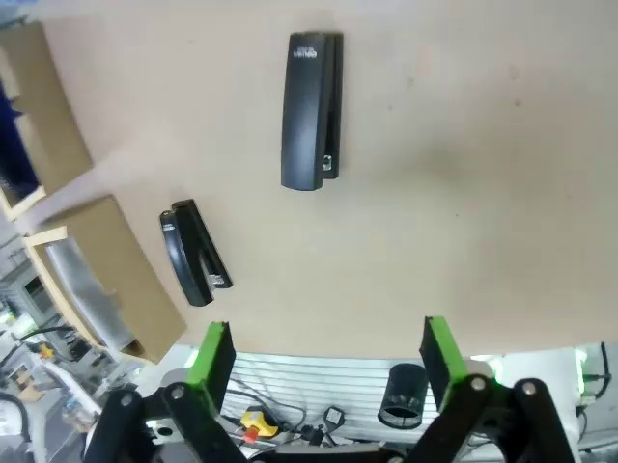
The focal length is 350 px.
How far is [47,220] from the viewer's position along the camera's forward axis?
54.1cm

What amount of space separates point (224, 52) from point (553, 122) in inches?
10.71

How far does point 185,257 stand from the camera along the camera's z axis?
0.360 metres

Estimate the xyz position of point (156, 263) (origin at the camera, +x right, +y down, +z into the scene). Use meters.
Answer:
(-0.216, 0.036, 0.462)

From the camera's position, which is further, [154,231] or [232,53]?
[154,231]

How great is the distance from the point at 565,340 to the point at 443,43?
0.318m

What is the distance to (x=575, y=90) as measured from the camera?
0.606ft

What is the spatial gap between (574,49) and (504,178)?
11.9 centimetres

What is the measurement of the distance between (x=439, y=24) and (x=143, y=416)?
0.899 feet

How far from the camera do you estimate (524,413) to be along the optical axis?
7.8 centimetres

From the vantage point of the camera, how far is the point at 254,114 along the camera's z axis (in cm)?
29.0

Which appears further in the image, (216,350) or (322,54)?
(322,54)

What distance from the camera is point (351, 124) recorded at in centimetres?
26.6

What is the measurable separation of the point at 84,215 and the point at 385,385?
23.64 inches

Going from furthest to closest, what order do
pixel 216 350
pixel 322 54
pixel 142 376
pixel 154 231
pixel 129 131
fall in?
pixel 142 376 > pixel 154 231 > pixel 129 131 > pixel 322 54 > pixel 216 350

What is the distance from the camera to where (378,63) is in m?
0.233

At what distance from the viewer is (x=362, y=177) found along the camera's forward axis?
0.286m

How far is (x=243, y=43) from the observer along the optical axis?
25.7cm

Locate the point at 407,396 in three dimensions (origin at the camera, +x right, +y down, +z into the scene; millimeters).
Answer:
(166, 271, 539)

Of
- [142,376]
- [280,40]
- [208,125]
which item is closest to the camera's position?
[280,40]

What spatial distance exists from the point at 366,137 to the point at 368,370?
49.9cm

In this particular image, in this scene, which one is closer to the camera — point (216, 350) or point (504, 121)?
point (216, 350)

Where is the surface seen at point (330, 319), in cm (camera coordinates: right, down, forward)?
(2.4, 9.3, 39.1)
